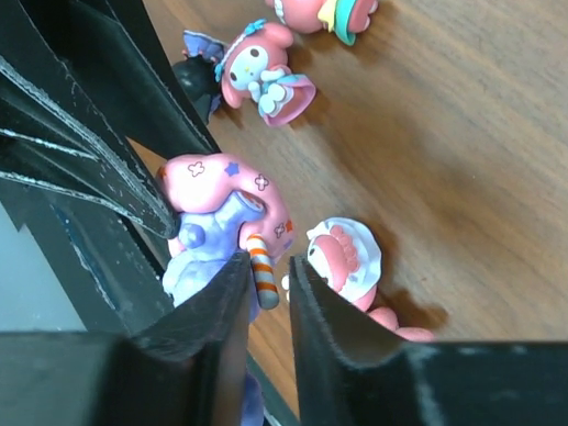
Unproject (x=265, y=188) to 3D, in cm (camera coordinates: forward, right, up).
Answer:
(15.0, -0.7, 0.9)

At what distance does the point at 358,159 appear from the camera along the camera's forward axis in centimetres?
26.6

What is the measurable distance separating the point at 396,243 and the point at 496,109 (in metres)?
0.091

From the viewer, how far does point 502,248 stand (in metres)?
0.233

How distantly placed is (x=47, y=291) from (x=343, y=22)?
1.277 feet

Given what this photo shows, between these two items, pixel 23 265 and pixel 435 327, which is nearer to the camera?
pixel 435 327

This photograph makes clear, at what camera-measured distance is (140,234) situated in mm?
377

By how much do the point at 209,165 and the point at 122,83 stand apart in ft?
0.151

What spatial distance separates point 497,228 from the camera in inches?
9.20

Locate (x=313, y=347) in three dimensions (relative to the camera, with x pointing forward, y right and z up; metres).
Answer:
(0.066, 0.004, -0.020)

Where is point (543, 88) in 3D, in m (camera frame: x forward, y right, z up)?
(0.216, 0.129, 0.062)

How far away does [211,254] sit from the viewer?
150 millimetres

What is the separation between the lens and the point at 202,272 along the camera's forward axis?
14.6 centimetres

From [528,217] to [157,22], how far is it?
292 millimetres

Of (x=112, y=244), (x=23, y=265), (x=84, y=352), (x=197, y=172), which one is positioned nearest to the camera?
(x=84, y=352)

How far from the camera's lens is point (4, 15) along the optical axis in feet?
0.359

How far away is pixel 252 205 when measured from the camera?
0.148 m

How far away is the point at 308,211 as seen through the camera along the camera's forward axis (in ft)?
0.942

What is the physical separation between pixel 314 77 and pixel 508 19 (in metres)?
0.110

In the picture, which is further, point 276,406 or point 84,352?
point 276,406

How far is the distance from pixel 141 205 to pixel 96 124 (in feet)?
0.107

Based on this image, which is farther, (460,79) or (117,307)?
(117,307)

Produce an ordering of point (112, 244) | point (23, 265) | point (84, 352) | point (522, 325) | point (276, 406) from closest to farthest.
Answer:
point (84, 352) → point (522, 325) → point (276, 406) → point (112, 244) → point (23, 265)
